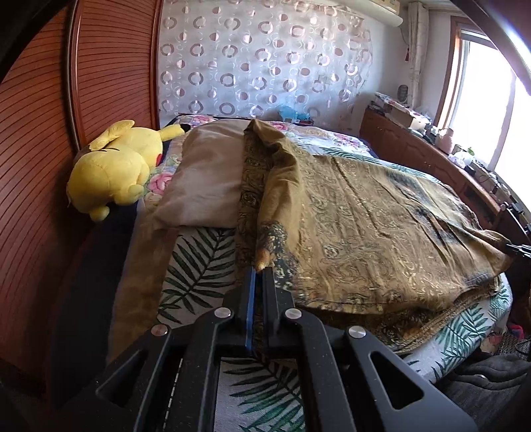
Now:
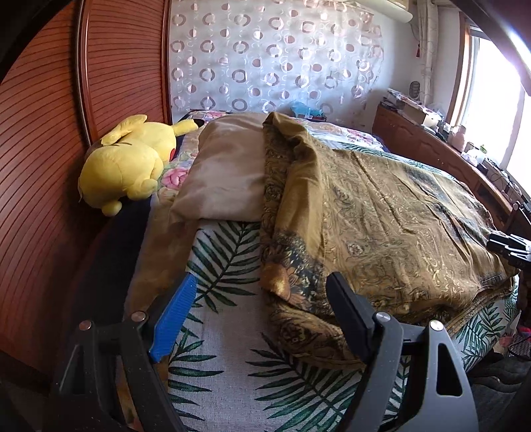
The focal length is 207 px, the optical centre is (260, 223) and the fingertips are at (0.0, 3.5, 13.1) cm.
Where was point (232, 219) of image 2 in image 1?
[209, 226]
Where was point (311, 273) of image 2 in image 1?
[287, 266]
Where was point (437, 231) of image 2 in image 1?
[415, 234]
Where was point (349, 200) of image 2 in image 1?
[323, 206]
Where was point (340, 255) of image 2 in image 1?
[315, 255]
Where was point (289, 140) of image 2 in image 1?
[268, 147]
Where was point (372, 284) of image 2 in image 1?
[348, 282]
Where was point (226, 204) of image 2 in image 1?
[204, 212]
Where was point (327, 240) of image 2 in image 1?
[305, 238]
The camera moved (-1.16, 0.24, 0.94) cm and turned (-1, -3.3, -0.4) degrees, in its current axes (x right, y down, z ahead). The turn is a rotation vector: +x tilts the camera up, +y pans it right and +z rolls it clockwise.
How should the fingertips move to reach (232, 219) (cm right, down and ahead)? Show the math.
Same point in image 1: (209, 226)
Lens distortion: small
Without the rotation = (209, 226) rotated by (1, 3.3, 0.4) degrees = (221, 222)
Shift in x = 221 - 232 = -11 px
Pixels from centre = 221 - 260 = -39 px
Depth = (focal length * move right - pixels from centre * move ahead) / shift = (207 * (-1.16) - (-39) * 0.94) / (-11) = (-240.12 - (-36.66)) / (-11) = -203.46 / (-11) = 18.5 cm
Right of the camera = (x - centre x) * depth / focal length = (232 - 260) * 18.5 / 207 = -2.5 cm
Down from the camera = (y - centre y) * depth / focal length = (219 - 223) * 18.5 / 207 = -0.4 cm
Offset = (right, down, depth) - fingertips = (-2.5, -0.4, 18.5) - (0.0, 3.5, 13.1) = (-2.5, -3.9, 5.4) cm
Between the fingers? no
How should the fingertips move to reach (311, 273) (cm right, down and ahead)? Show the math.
Same point in image 1: (287, 266)
Lens distortion: too large to triangulate
Estimated depth: about 14.7 cm
Right of the camera: about 3.8 cm
Down from the camera: about 3.7 cm
Offset = (right, down, depth) - fingertips = (3.8, 3.7, 14.7) - (0.0, 3.5, 13.1) = (3.8, 0.2, 1.6) cm
Between the fingers? maybe
